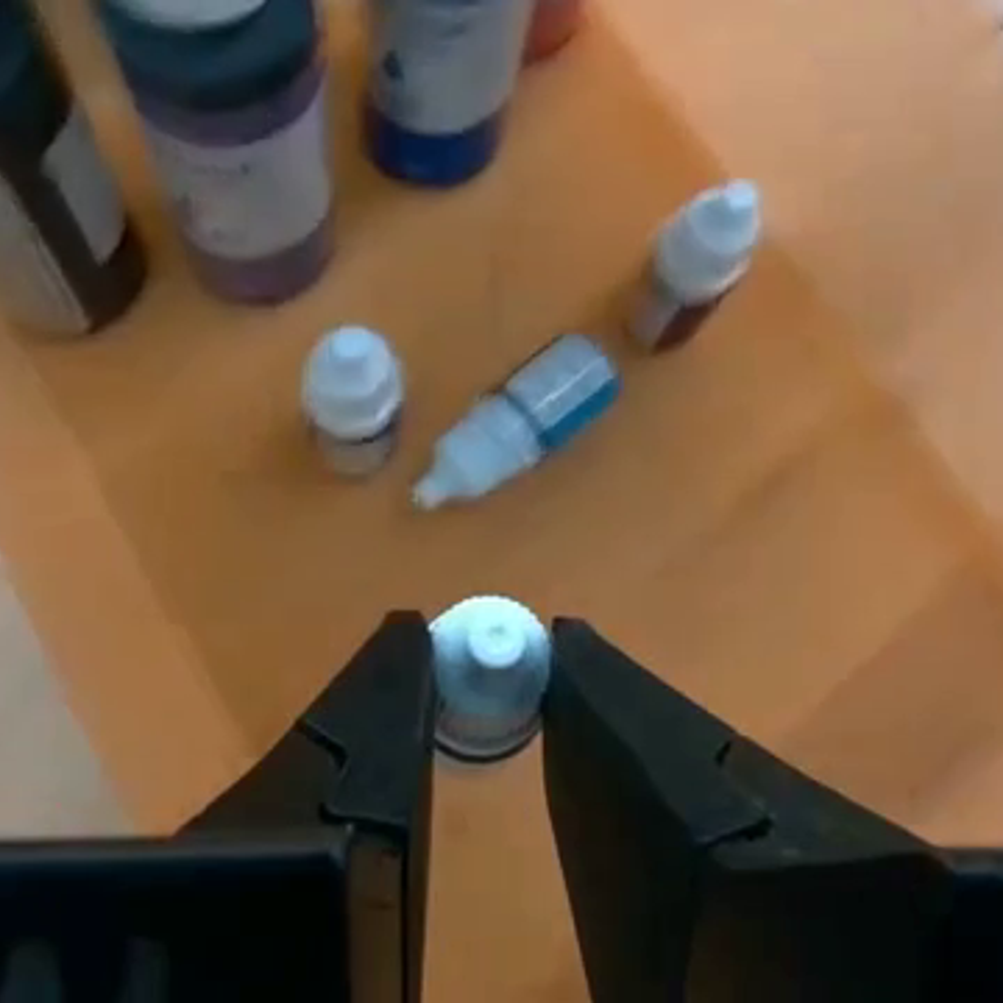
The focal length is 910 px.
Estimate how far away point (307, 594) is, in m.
0.189
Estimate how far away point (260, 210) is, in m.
0.169
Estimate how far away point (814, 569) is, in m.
0.198
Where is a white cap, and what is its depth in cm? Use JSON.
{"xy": [700, 260], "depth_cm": 17.2}
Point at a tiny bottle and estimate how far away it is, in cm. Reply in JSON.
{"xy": [352, 391], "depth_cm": 15.7}
